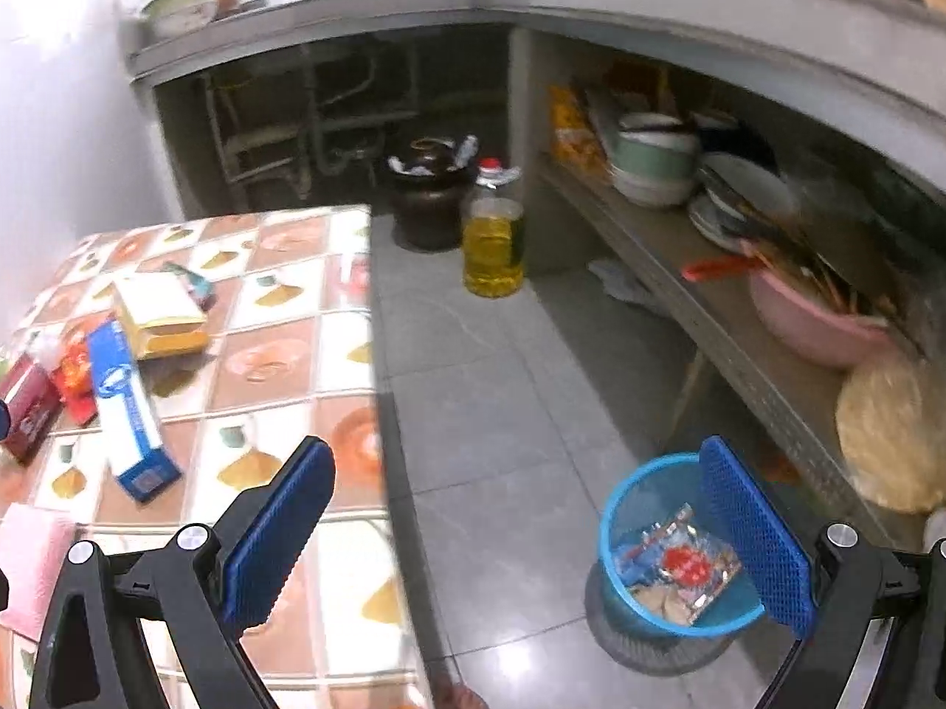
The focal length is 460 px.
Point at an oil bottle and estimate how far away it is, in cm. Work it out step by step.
Pixel: (492, 232)
Edges: (463, 227), (522, 227)
Size in pixels = 522 - 463 = 59 px
Real size ≈ 14.3 cm
Distance = focal length · real size / size in pixels = 460 · 14.3 / 59 = 111.5 cm
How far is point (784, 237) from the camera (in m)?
0.492
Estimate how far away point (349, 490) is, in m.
0.241
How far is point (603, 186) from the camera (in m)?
0.833
